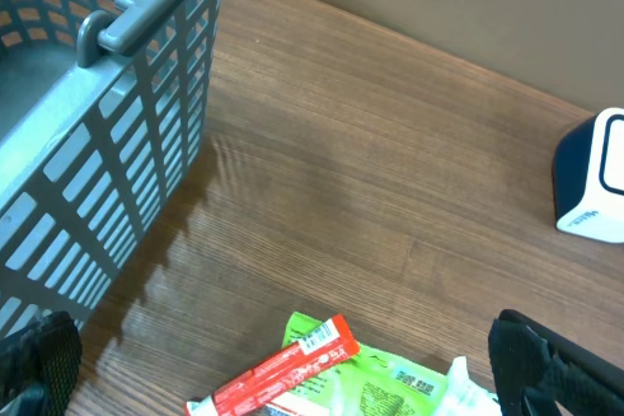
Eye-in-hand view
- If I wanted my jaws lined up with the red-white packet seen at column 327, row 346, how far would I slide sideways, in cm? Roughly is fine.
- For the red-white packet seen at column 327, row 346: 3 centimetres right.
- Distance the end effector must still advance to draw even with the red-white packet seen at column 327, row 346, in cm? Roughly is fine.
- Something like 18 centimetres.
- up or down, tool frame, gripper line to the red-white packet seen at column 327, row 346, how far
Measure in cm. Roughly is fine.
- Around 19 centimetres down, I think.
